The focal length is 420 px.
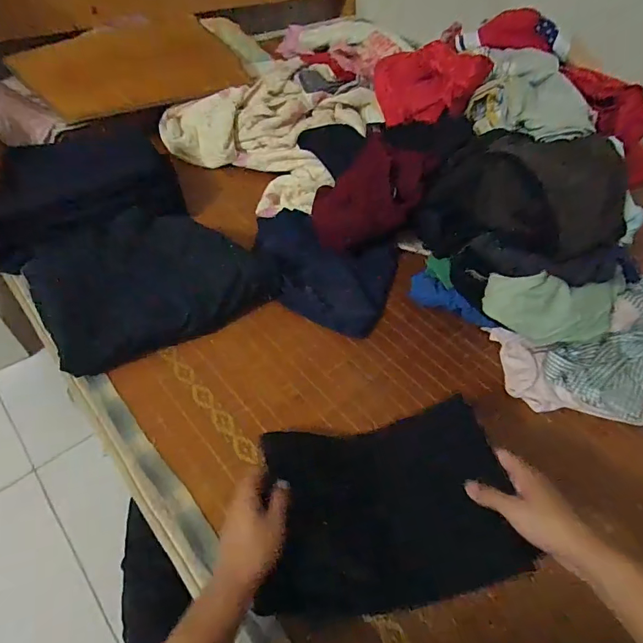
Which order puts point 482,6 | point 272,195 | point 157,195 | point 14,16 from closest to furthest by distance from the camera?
1. point 157,195
2. point 272,195
3. point 14,16
4. point 482,6

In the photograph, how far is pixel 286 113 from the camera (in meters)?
1.17

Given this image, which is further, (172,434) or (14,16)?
(14,16)

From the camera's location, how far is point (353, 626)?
0.52m

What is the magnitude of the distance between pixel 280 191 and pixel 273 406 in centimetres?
56.6

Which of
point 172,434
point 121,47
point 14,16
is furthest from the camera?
point 14,16

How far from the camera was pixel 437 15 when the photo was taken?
1.89m

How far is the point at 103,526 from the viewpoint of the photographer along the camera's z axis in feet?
2.78

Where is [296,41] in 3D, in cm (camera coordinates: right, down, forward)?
(-10.0, -111.7, 169.0)

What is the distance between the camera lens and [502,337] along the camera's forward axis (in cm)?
80.1

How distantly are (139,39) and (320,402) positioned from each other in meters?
1.14

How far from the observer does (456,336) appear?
832mm

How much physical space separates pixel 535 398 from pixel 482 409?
91mm

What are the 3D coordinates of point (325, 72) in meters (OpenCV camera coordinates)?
(0.012, -0.748, 1.275)

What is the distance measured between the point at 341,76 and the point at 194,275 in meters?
0.83

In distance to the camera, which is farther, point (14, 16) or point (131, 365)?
point (14, 16)

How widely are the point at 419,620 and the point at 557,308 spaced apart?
0.48 metres

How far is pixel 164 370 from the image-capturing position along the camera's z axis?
2.365 feet

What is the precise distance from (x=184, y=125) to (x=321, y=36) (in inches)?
34.87

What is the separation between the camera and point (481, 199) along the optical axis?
0.73 m

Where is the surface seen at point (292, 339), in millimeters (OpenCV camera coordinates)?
(-54, 34, 777)

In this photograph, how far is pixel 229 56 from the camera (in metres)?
1.32

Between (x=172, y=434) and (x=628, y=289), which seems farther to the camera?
(x=628, y=289)
